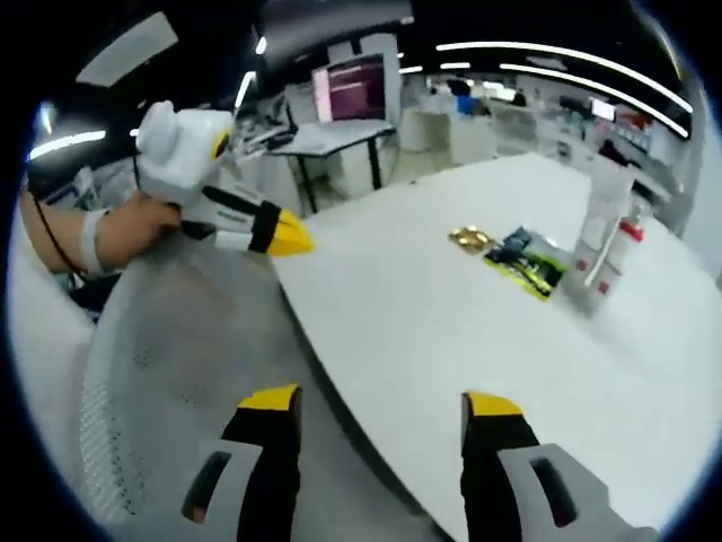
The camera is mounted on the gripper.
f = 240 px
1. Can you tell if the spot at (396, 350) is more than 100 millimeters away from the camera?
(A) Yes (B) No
(A)
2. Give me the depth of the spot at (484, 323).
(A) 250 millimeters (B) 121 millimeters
(A)
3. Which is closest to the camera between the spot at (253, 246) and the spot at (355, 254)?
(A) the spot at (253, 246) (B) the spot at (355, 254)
(A)
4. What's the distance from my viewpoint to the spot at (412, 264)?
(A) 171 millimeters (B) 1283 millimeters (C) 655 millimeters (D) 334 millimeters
(D)
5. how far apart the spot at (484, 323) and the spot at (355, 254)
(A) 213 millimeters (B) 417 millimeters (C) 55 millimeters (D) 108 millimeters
(A)
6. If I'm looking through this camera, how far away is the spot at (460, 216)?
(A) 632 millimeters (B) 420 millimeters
(B)
